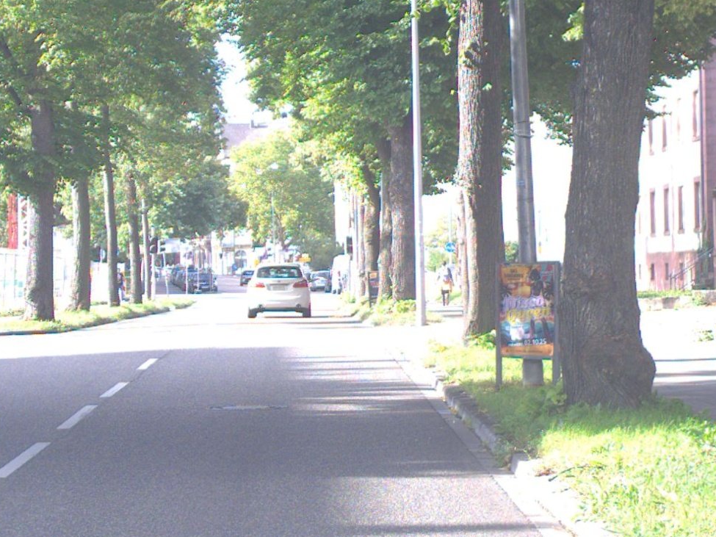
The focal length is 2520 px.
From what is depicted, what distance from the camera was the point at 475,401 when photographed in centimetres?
2411

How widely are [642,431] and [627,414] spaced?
77cm

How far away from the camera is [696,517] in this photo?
41.7ft

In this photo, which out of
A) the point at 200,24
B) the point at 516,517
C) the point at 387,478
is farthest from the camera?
the point at 200,24

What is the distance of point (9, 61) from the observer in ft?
185

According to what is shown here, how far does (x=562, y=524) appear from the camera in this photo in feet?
45.6

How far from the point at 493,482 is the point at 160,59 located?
5226cm

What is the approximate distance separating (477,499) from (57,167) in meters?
43.7

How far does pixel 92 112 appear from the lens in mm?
60275

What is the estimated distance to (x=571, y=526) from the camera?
13.8 metres

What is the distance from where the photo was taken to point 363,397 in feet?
83.0

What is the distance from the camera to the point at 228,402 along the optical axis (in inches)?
980

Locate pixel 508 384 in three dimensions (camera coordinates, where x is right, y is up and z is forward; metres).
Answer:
(1.48, -1.13, 24.69)

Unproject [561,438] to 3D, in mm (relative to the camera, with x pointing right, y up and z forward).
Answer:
(1397, -1160, 17299)

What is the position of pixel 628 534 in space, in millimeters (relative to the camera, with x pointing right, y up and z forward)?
(1346, -1311, 12513)

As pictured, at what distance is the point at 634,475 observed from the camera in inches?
581

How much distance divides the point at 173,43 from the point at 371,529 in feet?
177

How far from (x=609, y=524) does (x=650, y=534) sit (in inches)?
41.6

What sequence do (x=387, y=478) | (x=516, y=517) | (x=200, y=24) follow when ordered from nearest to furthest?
(x=516, y=517) → (x=387, y=478) → (x=200, y=24)

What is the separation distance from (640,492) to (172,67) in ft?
177

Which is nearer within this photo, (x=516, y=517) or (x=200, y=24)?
(x=516, y=517)
